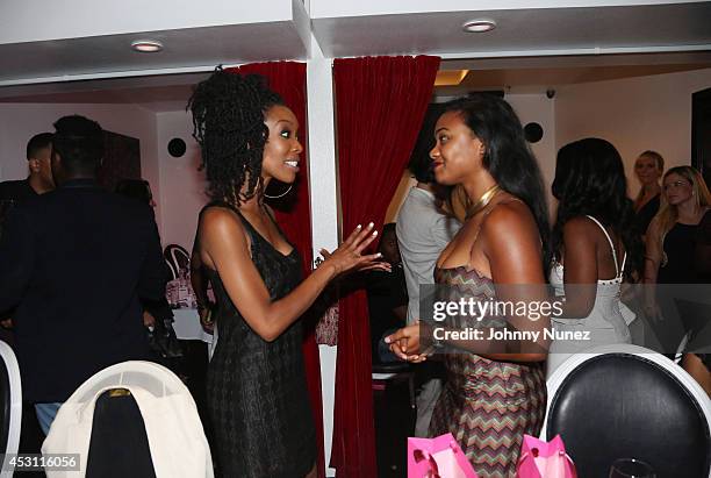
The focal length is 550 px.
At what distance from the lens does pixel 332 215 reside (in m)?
3.11

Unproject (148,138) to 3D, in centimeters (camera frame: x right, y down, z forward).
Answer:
(-267, -129, 704)

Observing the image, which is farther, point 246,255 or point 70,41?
point 70,41

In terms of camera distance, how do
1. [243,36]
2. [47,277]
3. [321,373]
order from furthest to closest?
[321,373], [243,36], [47,277]

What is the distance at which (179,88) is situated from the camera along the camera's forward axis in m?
5.87

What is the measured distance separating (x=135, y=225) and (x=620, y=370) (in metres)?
1.73

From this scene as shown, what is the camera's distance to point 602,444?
1413 millimetres

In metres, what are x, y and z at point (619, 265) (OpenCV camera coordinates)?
(1.09, 0.11, 2.25)

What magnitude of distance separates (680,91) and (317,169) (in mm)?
3758

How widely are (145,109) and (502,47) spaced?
5309mm

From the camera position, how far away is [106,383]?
1.22m

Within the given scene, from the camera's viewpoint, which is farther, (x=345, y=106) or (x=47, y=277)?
(x=345, y=106)

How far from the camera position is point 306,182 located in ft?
10.0

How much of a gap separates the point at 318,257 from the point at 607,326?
1.53 meters

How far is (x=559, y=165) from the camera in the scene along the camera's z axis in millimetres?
2303

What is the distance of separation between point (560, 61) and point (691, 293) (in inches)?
63.1

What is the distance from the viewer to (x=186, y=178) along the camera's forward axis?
7.23 metres

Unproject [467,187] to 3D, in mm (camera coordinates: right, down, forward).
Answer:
(346, -158, 1686)

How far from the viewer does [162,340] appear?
3.21m

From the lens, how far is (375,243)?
3.02m

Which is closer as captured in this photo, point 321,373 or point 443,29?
point 443,29

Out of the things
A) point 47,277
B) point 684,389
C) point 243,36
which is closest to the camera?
point 684,389

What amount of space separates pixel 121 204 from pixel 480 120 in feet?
4.53
